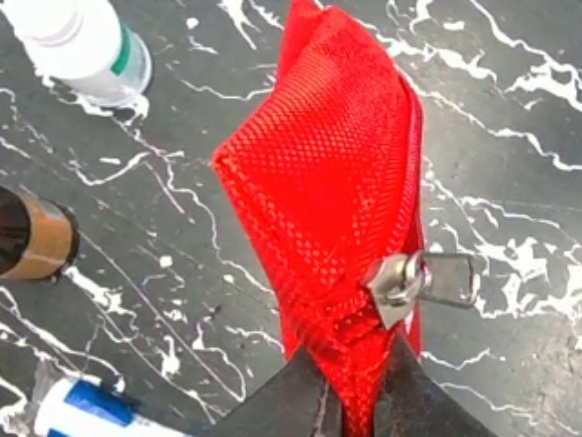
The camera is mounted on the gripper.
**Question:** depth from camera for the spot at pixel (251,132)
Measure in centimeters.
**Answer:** 9.0

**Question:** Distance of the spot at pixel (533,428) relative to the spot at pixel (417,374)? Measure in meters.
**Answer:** 0.310

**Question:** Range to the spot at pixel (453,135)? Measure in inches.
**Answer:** 15.7

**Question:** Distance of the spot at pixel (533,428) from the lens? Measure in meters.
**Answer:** 0.377

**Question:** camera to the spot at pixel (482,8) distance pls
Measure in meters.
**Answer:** 0.404

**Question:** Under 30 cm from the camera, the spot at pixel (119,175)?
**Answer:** No

